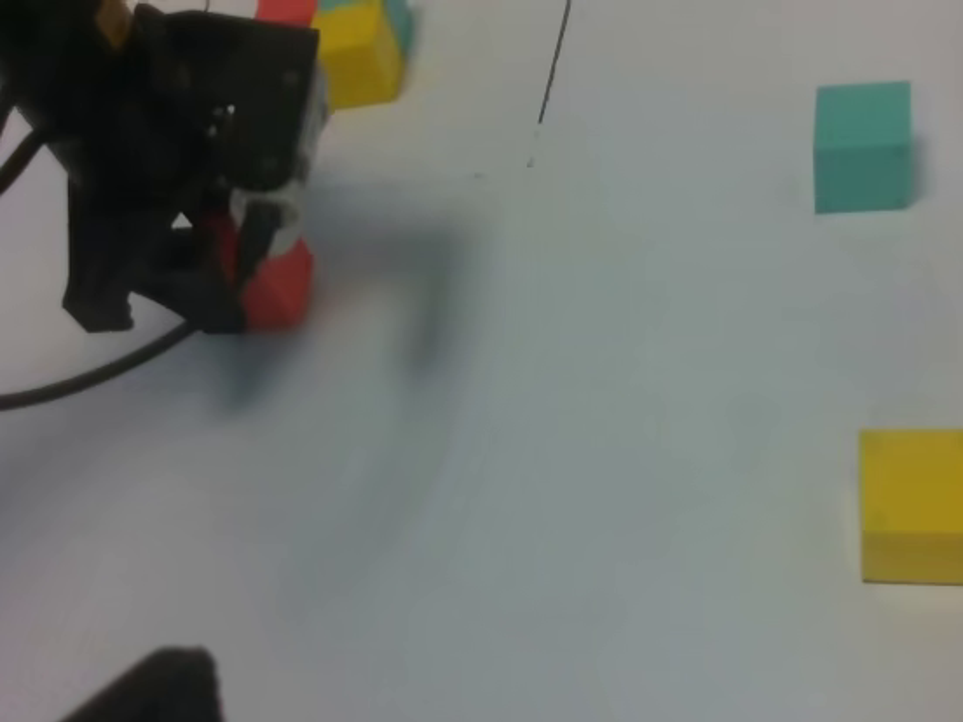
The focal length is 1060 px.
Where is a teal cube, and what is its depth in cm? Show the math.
Pixel: (862, 149)
Opposite edges: (861, 85), (866, 212)
Span in the image = sqrt((866 - 861)**2 + (212 - 85)**2) = 127 px
Real span ~ 5.3 cm
Distance from the camera = focal length * real span / span in the image = 1060 * 5.3 / 127 = 44.2 cm
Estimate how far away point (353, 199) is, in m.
0.525
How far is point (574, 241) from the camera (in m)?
0.482
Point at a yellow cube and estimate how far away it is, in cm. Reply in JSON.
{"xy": [925, 506], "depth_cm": 33.5}
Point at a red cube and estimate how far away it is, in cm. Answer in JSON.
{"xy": [278, 281], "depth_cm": 45.8}
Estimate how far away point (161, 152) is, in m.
0.364
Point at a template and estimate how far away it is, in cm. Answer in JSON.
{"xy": [358, 51], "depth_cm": 54.1}
